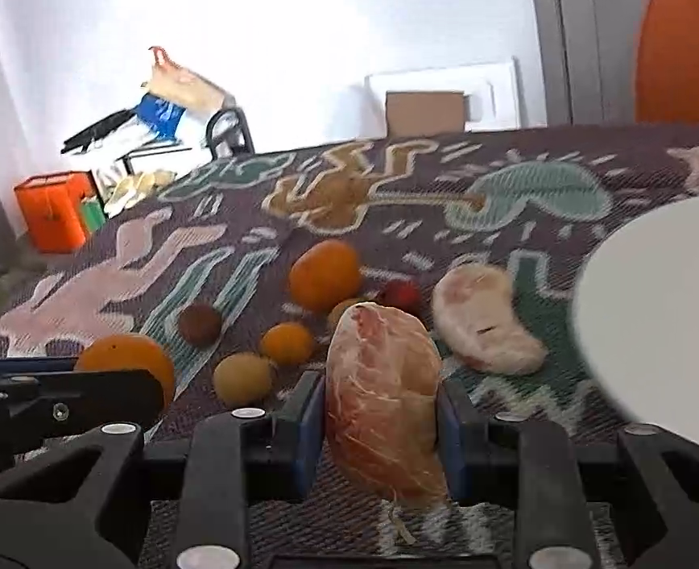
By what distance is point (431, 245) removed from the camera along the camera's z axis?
38.1 cm

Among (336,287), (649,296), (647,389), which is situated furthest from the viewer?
(336,287)

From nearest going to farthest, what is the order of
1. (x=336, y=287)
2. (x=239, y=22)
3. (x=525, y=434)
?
(x=525, y=434), (x=336, y=287), (x=239, y=22)

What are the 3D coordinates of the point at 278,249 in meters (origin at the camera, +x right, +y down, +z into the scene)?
(-0.049, -0.024, 0.414)

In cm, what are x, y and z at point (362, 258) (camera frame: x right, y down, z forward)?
(0.8, -1.7, 38.5)

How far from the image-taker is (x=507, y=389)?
25.7 cm

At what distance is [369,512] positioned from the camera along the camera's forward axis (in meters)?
0.222

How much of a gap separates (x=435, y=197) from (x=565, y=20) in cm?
133.5

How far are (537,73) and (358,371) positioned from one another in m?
1.665

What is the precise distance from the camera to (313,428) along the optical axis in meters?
0.111

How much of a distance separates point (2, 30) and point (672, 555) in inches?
112.62

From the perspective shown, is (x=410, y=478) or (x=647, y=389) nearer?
(x=410, y=478)

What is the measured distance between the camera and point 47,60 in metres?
2.155

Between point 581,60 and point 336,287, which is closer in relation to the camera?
point 336,287

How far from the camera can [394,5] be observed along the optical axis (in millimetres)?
1620

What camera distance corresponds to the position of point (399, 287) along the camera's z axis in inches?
12.52

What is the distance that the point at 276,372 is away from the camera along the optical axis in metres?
0.304

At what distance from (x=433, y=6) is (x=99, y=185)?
4.418 feet

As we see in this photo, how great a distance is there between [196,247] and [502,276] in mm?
250

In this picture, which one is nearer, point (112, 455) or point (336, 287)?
point (112, 455)

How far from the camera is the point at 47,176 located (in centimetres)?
240.2

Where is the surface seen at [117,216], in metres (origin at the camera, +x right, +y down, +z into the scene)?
(-0.234, -0.066, 0.572)

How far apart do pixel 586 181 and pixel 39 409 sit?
373 mm
